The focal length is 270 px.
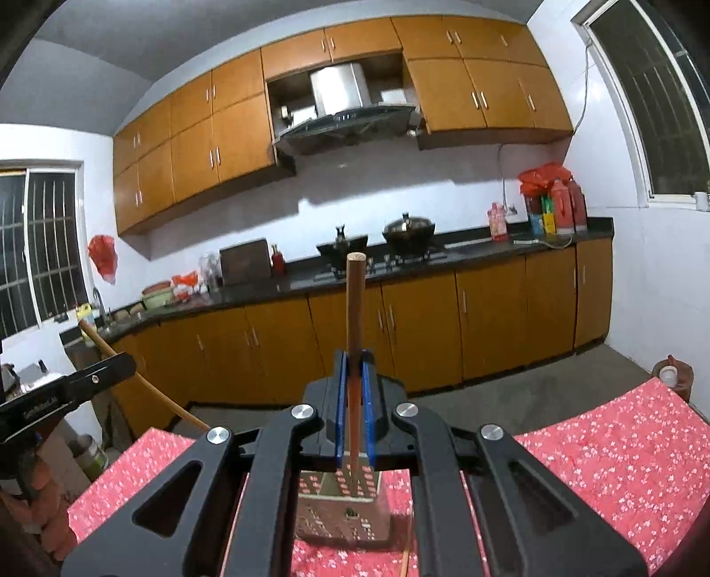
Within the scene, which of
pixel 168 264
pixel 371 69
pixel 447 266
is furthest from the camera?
pixel 168 264

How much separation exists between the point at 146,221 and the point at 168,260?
0.49 m

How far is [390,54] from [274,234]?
1523 mm

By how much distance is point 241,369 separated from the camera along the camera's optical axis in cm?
154.8

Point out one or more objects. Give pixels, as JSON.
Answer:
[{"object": "red floral tablecloth", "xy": [621, 453]}]

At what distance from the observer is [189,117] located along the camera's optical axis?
1427 millimetres

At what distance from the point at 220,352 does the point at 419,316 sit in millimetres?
1204

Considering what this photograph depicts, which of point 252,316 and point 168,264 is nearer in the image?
point 252,316

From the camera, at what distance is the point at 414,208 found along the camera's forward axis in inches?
70.98

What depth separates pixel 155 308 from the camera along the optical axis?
178.6cm

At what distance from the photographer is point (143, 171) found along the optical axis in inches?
60.95

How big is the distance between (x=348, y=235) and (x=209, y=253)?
1.12m

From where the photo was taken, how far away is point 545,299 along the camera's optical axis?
4.194 ft

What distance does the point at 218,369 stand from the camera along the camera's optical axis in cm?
157.0

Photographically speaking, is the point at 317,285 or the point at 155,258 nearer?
the point at 317,285

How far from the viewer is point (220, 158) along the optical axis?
58.34 inches

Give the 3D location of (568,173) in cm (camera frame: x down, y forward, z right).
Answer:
(-82.0, 138.0, 152.6)

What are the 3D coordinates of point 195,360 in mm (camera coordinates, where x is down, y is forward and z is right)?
(484, 1575, -1073)
